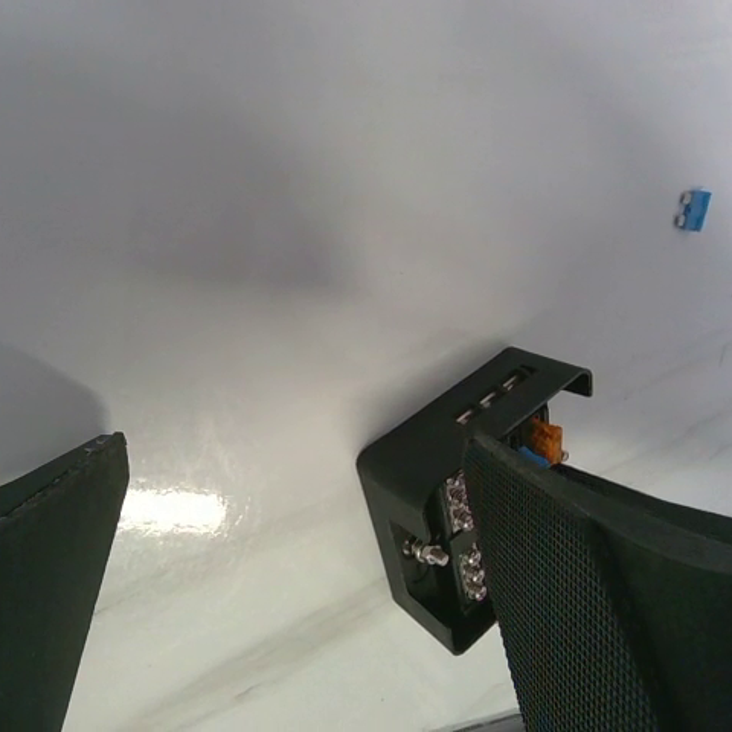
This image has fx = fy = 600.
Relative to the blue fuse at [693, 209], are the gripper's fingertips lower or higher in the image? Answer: Lower
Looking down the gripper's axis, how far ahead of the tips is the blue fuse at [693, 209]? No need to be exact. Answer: About 6 in
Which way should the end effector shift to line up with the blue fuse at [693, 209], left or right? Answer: Right
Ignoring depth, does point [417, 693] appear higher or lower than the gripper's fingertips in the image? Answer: Lower
